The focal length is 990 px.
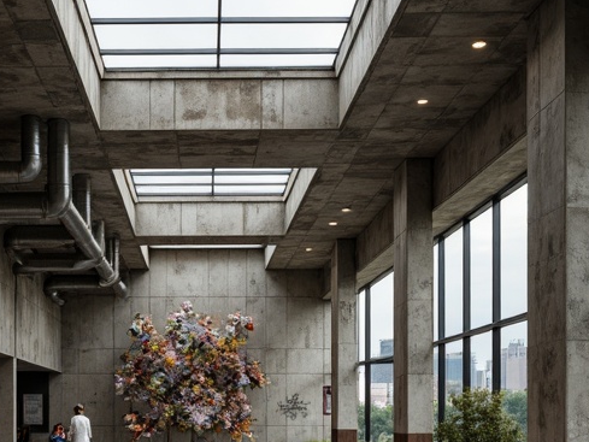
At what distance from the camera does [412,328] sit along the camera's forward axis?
869 inches

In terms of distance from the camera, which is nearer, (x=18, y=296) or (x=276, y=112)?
(x=276, y=112)

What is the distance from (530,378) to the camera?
13.9m

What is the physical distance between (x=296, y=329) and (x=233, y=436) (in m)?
8.85

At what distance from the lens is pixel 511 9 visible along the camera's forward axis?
46.4 ft

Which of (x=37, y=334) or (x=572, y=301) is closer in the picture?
(x=572, y=301)

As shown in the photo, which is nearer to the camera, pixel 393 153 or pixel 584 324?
pixel 584 324

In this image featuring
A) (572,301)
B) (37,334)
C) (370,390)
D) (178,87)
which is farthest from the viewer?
(370,390)

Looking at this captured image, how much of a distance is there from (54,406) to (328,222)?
45.0ft

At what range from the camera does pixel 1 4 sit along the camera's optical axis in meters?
12.5

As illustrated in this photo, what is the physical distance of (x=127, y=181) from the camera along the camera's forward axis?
26.3 m

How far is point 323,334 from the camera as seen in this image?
37.4m

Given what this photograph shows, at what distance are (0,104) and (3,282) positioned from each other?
9788mm

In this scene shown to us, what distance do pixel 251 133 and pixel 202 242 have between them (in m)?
12.8

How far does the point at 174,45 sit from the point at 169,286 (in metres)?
20.2

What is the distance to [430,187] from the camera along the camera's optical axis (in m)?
22.8

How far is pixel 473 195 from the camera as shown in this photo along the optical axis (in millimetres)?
22617

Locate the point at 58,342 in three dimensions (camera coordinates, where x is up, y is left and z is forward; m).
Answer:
(-4.45, 8.65, 35.51)

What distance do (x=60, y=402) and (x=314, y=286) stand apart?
10456mm

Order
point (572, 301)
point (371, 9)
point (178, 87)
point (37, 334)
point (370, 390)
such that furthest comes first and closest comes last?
point (370, 390), point (37, 334), point (178, 87), point (371, 9), point (572, 301)

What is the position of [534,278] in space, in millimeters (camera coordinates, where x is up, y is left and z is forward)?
(-801, -3233, 13995)

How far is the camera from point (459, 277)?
89.1 ft

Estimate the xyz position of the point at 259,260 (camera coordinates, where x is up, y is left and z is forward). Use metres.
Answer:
(-1.50, 1.35, 37.22)
